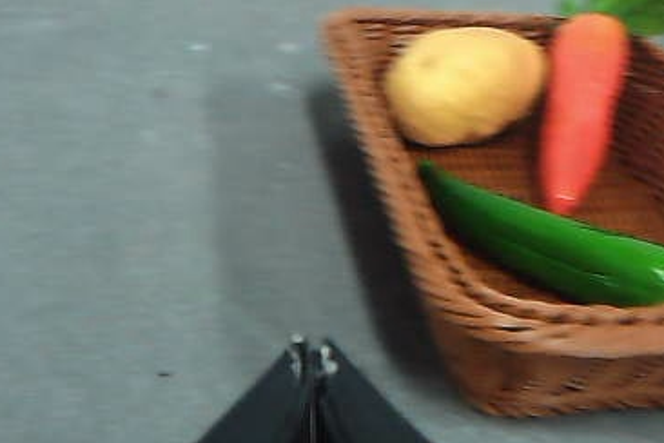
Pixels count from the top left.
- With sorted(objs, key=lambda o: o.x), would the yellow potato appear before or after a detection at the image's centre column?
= after
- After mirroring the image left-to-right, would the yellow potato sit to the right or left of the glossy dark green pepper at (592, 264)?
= right
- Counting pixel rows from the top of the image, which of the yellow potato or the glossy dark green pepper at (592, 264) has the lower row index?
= the yellow potato
